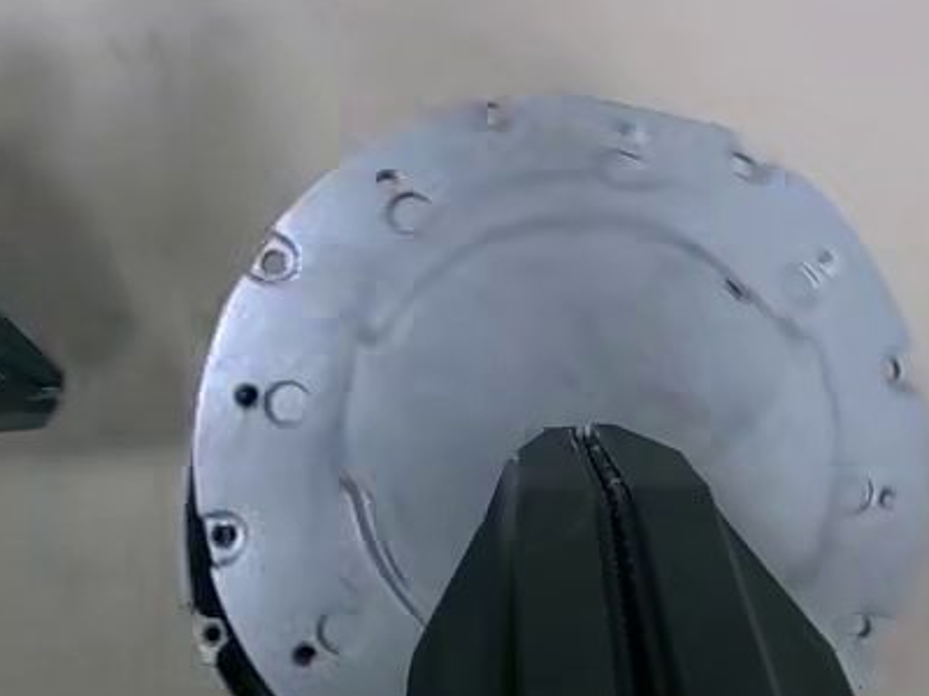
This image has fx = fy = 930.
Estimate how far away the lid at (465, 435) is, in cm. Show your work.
Physical size ~ 8.6 cm
Edge pixels: (193, 497), (906, 337)
Size in pixels = sqrt((906 - 193)**2 + (497 - 337)**2) = 731 px
Depth = focal length * physical size / size in pixels = 930 * 8.6 / 731 = 10.9 cm
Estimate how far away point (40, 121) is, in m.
0.18
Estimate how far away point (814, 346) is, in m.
0.11
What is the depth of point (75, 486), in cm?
15.1
